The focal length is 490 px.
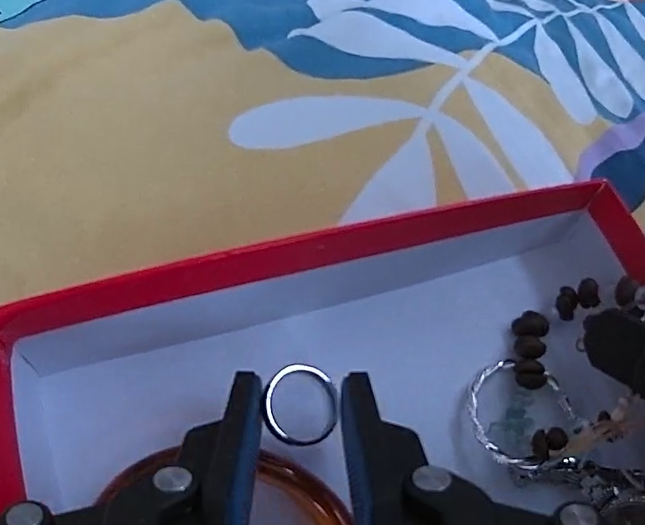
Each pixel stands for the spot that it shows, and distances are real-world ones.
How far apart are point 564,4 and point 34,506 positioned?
17.18 inches

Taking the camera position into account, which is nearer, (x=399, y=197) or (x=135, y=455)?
(x=135, y=455)

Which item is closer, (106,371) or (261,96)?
(106,371)

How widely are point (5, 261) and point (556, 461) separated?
19.4cm

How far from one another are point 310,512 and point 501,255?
0.110 m

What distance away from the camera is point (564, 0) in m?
0.328

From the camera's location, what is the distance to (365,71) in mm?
222

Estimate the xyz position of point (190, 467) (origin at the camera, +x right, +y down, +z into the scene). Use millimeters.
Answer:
(-25, 39, 84)

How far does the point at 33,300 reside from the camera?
0.333 ft

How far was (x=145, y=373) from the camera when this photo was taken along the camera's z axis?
0.132 metres

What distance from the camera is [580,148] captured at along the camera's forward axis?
223mm

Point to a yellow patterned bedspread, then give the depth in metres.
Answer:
(70, 136), 0.176 metres

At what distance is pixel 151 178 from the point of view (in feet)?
0.559

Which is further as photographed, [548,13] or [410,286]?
[548,13]

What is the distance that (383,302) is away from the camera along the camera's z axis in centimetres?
15.8

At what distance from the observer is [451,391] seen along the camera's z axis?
0.147 metres

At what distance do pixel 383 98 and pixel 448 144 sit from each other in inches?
1.44

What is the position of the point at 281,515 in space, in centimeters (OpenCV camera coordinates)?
(-1.1, 6.8, 11.8)
